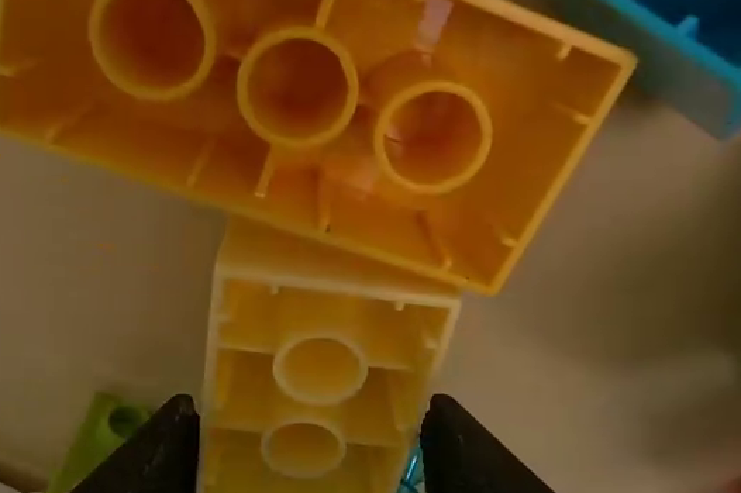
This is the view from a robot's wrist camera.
1. the yellow block @ (317,406) relative to the jaws, all three axes please
0.1 cm right / 1.2 cm up / 0.8 cm back
